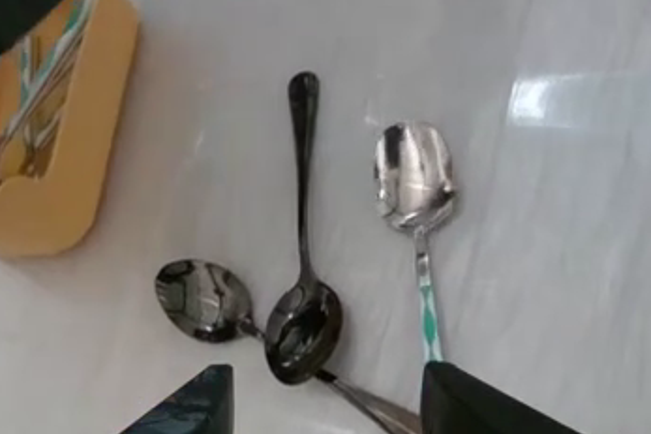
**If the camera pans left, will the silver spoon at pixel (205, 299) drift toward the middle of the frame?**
Yes.

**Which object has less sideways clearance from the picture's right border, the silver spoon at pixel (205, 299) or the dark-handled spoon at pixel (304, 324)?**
The dark-handled spoon.

